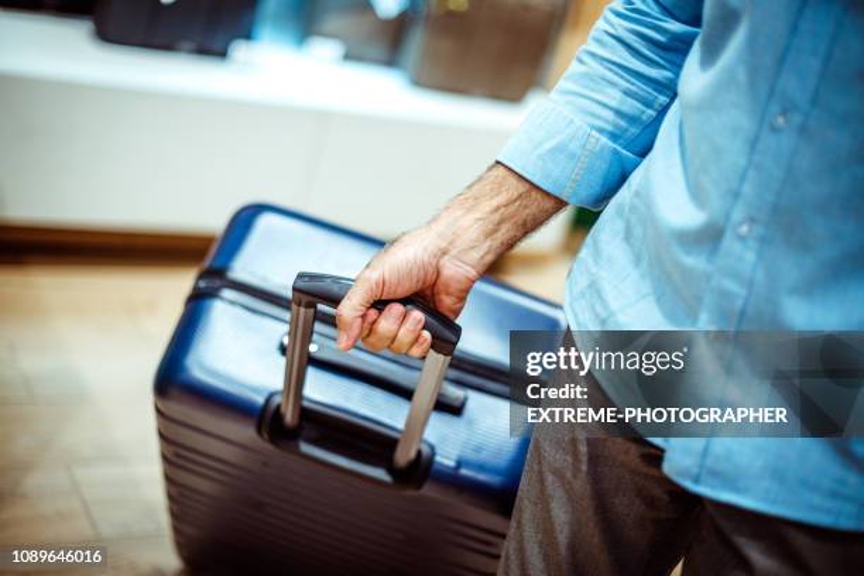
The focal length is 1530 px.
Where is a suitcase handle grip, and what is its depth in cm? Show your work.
Pixel: (302, 339)
Endpoints: (291, 315), (436, 398)
Size in the image = √((436 - 291)² + (398 - 315)²) = 167 px
Physical size ≈ 15.5 cm
Depth = focal length × physical size / size in the image = 1530 × 15.5 / 167 = 142.0 cm
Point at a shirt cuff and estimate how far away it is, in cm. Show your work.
Pixel: (566, 157)
Endpoints: (516, 133), (623, 182)
Size in the image = √((623 - 516)² + (182 - 133)²) = 118 px
Physical size ≈ 10.2 cm
Depth = focal length × physical size / size in the image = 1530 × 10.2 / 118 = 132.3 cm
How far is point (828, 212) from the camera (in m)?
1.088
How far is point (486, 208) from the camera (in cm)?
133.5
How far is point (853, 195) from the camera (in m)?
1.086
